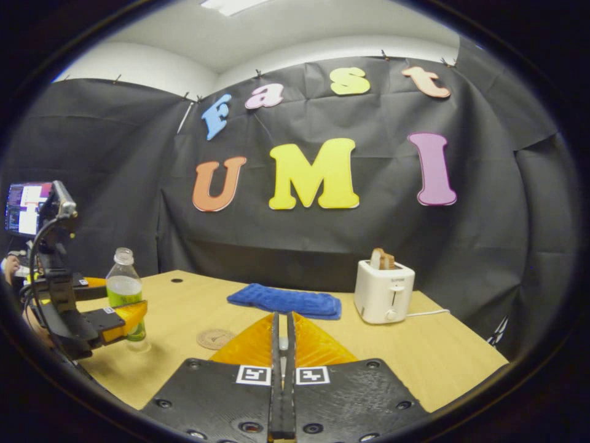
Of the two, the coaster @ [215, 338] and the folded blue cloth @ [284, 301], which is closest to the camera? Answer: Closer: the coaster
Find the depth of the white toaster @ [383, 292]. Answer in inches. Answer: Roughly 16.7 in.
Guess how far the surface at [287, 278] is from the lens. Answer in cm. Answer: Roughly 77.2 cm from the viewpoint.
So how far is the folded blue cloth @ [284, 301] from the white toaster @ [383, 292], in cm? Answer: 31.8 cm or so.
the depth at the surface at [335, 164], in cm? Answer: The camera is 74.1 cm from the surface at [335, 164].
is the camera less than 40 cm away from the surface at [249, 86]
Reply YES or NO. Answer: NO
